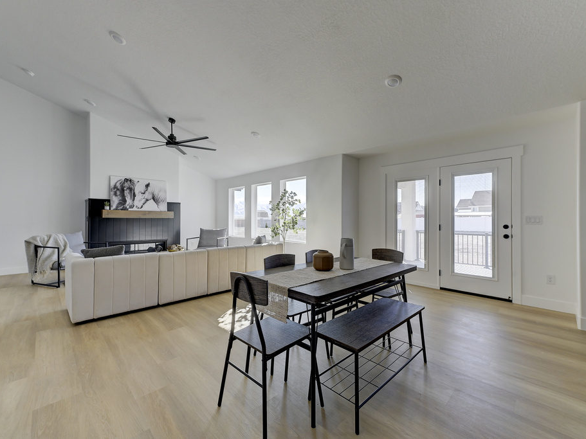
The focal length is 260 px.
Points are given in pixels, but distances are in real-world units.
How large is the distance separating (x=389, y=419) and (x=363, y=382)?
328mm

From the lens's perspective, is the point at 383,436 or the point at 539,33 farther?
the point at 539,33

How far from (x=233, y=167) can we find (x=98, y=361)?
16.9ft

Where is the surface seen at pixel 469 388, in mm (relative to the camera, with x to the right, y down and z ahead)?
(1190, 1141, 1724)

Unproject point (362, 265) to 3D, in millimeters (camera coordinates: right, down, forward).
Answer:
(650, 425, 2395)

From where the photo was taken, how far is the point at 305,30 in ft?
7.89

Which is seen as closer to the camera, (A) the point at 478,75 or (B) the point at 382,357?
(B) the point at 382,357

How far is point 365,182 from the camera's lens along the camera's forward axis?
499 cm

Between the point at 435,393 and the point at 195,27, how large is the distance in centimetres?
380

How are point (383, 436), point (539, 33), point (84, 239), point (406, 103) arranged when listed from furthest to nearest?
point (84, 239), point (406, 103), point (539, 33), point (383, 436)

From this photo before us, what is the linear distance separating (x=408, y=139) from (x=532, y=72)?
5.08 feet

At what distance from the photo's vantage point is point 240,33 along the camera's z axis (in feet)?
8.49

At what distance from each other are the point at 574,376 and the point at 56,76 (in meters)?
7.40

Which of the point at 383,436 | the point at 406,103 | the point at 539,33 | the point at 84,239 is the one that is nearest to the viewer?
the point at 383,436

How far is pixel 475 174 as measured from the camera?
3.73 m

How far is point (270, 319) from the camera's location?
1.84m

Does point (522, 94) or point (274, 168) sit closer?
point (522, 94)

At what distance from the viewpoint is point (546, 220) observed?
3.20m

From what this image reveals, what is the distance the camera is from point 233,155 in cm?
583

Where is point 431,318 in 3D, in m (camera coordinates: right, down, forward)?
(1.56, 1.12, 2.89)

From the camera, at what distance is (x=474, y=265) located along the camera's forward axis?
3.72 meters

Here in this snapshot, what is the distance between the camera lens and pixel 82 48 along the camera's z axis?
136 inches

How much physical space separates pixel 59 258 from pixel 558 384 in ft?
20.2
